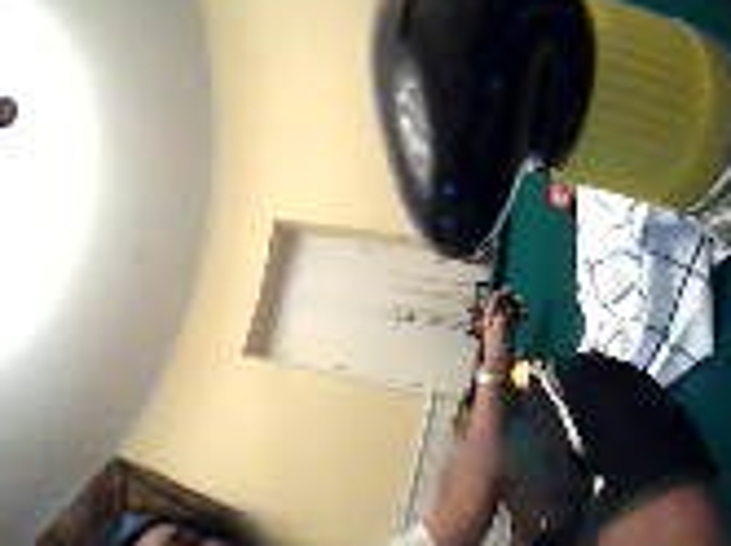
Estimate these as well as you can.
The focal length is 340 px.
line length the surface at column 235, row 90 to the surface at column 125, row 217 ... 1.76 m
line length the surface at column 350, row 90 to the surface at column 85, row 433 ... 3.93 m
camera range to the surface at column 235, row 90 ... 3.37 m
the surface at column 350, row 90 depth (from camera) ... 2.99 m
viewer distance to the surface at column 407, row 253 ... 3.30 m
